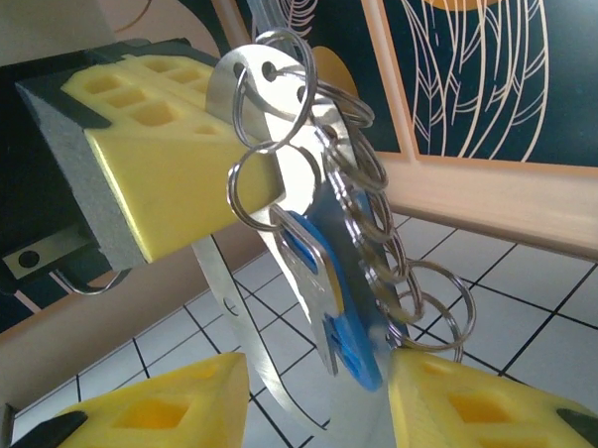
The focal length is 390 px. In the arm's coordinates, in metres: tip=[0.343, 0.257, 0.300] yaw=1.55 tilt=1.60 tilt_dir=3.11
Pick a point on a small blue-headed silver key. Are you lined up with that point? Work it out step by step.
Small blue-headed silver key: pixel (340, 322)
Spot straight below the gripper: below the picture
Error right in the picture ≈ 0.009 m
Error up in the picture ≈ 0.001 m
Picture right, in the arm's axes = (cos(yaw), sin(yaw)) = (cos(1.55), sin(1.55)) = (0.021, 1.000)
Picture up, in the arm's axes = (-sin(yaw), cos(yaw)) = (-1.000, 0.021)
Move = error right × picture right + error up × picture up = 0.009 × (0.021, 1.000) + 0.001 × (-1.000, 0.021) = (-0.001, 0.009) m
Goal = tip + move = (0.343, 0.257) + (-0.001, 0.009) = (0.342, 0.266) m
Length of the move = √((-0.001)² + 0.009²) = 0.009 m
Lined up (within 0.02 m)? 0.009 < 0.02, so yes
